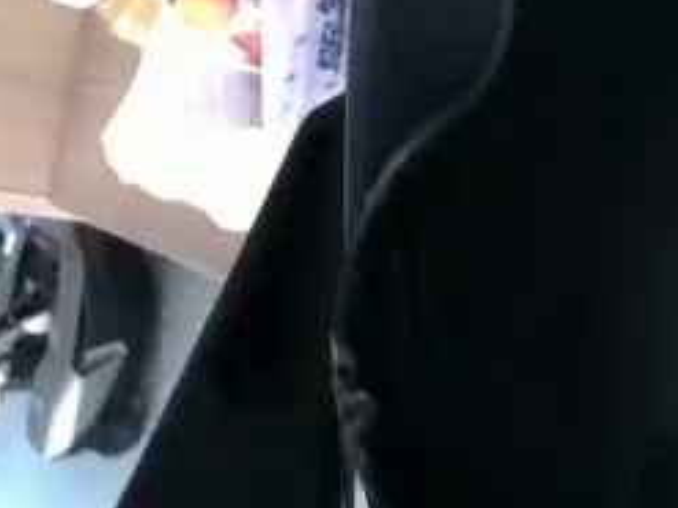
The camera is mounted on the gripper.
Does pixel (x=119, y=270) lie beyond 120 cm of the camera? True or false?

true

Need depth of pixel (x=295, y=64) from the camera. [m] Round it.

0.56 m

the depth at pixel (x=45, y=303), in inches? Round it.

87 in

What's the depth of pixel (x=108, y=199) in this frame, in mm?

859 mm

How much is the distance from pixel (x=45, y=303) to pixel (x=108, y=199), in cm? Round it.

145 cm

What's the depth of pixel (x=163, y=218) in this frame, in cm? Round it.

77 cm

